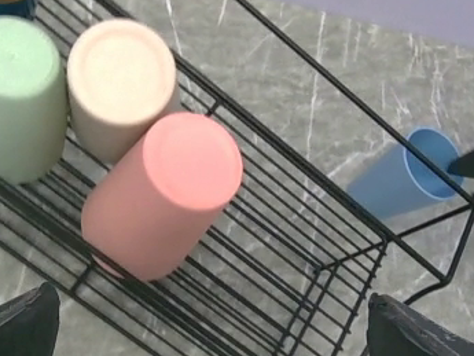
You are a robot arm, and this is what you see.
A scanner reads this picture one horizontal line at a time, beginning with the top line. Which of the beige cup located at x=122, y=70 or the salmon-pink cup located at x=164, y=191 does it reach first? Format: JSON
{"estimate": "the beige cup"}

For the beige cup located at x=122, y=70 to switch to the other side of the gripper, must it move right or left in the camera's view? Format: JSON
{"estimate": "right"}

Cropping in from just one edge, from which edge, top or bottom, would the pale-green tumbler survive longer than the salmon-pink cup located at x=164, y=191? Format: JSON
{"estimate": "bottom"}

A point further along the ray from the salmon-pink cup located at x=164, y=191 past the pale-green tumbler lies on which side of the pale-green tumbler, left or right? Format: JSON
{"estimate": "left"}

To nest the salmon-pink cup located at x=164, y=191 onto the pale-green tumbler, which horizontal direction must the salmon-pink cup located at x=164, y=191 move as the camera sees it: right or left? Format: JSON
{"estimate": "left"}

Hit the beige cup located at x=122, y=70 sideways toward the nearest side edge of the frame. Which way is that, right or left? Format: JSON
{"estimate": "left"}

